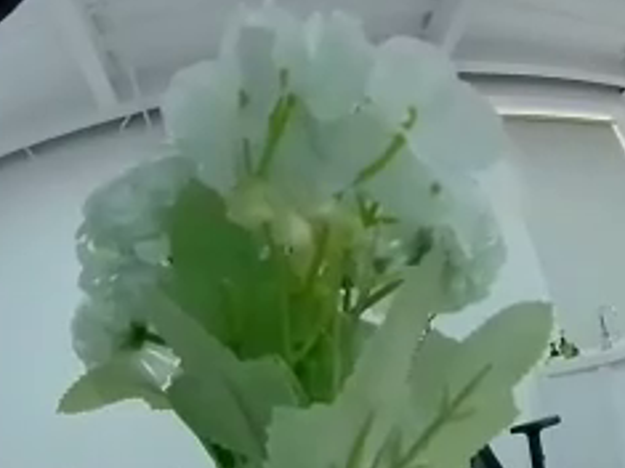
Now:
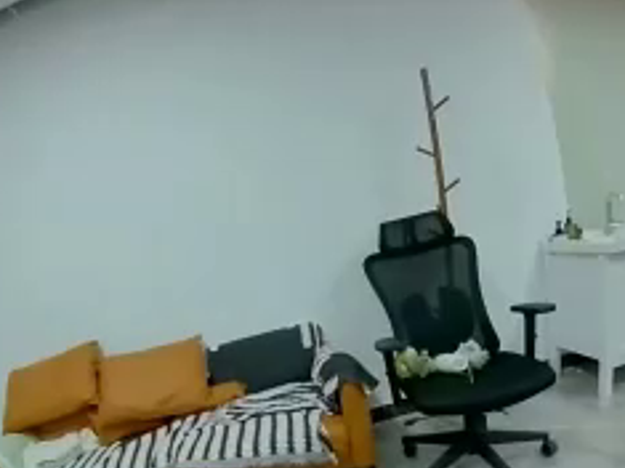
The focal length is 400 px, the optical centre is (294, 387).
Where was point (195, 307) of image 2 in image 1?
[172, 450]
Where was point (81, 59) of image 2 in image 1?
[84, 201]
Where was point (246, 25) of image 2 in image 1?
hidden
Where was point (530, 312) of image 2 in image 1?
[533, 430]
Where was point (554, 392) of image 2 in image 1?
out of view
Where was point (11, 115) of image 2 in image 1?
[16, 246]
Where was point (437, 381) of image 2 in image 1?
out of view
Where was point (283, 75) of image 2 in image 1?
hidden
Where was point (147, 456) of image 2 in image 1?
out of view
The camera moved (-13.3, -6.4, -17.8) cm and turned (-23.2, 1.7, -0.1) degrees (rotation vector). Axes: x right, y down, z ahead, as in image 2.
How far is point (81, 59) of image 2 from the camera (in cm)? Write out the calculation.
In image 1: (84, 201)
Lens distortion: too large to triangulate
Depth ~ 151.8 cm
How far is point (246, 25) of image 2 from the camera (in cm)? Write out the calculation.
In image 1: hidden, so can't triangulate
Depth ~ 155.4 cm
